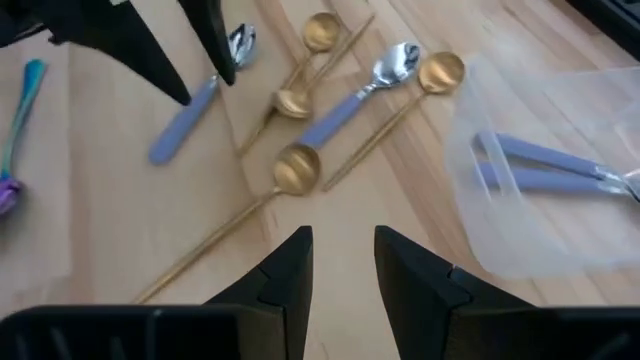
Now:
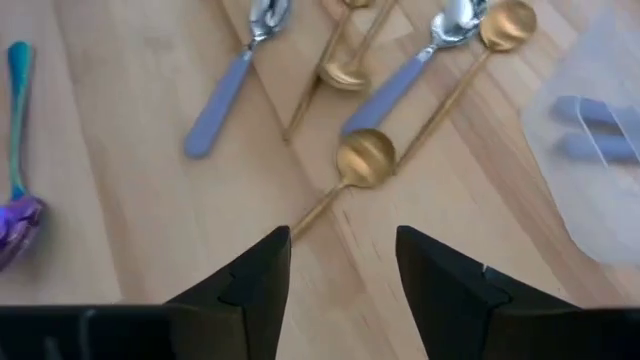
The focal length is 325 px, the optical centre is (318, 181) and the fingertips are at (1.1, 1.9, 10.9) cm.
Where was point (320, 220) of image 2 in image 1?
[250, 220]
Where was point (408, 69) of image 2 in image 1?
[348, 103]
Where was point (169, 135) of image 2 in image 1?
[138, 145]
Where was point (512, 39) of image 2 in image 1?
[444, 84]
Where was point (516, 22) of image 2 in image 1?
[447, 71]
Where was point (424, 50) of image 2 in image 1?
[364, 88]
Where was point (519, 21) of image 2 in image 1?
[450, 70]
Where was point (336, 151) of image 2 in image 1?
[274, 163]
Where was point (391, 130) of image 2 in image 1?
[328, 153]
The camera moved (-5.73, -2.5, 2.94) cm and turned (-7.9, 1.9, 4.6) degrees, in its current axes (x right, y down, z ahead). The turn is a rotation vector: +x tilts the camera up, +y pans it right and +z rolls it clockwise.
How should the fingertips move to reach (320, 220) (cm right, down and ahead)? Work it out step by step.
Same point in image 1: (250, 220)
Lens distortion: small
With the camera's turn undone = (250, 220) rotated by (7.9, -1.9, -4.6) degrees = (241, 181)
Disparity in x = 241 - 320 = -79 px
Pixels from centre = 241 - 318 = -77 px
Depth = (focal length · move right - pixels from centre · move ahead) / disparity = (325 · (-5.73) - (-77) · 2.94) / (-79) = (-1862.25 - (-226.38)) / (-79) = -1635.87 / (-79) = 20.7 cm
Right of the camera = (x - centre x) · depth / focal length = (320 - 318) · 20.7 / 325 = 0.1 cm
Down from the camera = (y - centre y) · depth / focal length = (220 - 181) · 20.7 / 325 = 2.5 cm
Offset = (right, down, depth) - fingertips = (0.1, 2.5, 20.7) - (1.1, 1.9, 10.9) = (-1.0, 0.6, 9.8) cm
Between the fingers? no
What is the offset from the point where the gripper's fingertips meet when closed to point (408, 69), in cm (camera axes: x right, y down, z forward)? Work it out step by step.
Same point in image 1: (348, 103)
Lens distortion: small
With the camera's turn undone = (348, 103) rotated by (7.9, -1.9, -4.6) degrees = (330, 52)
Disparity in x = 330 - 408 = -78 px
Pixels from centre = 330 - 318 = 12 px
Depth = (focal length · move right - pixels from centre · move ahead) / disparity = (325 · (-5.73) - 12 · 2.94) / (-78) = (-1862.25 - 35.28) / (-78) = -1897.53 / (-78) = 24.3 cm
Right of the camera = (x - centre x) · depth / focal length = (408 - 318) · 24.3 / 325 = 6.7 cm
Down from the camera = (y - centre y) · depth / focal length = (69 - 181) · 24.3 / 325 = -8.4 cm
Offset = (right, down, depth) - fingertips = (6.7, -8.4, 24.3) - (1.1, 1.9, 10.9) = (5.6, -10.3, 13.4) cm
Between the fingers? no
